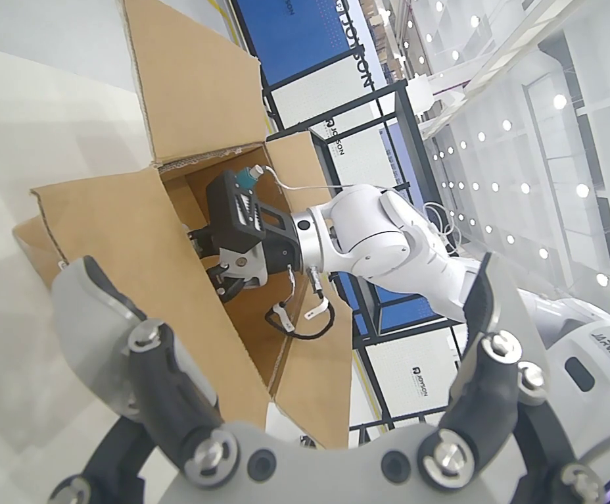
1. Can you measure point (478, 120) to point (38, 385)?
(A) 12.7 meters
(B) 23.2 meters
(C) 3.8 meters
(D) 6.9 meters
D
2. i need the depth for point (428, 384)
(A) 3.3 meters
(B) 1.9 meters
A
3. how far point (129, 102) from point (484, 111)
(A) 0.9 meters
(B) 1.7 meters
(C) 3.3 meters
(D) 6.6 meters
D
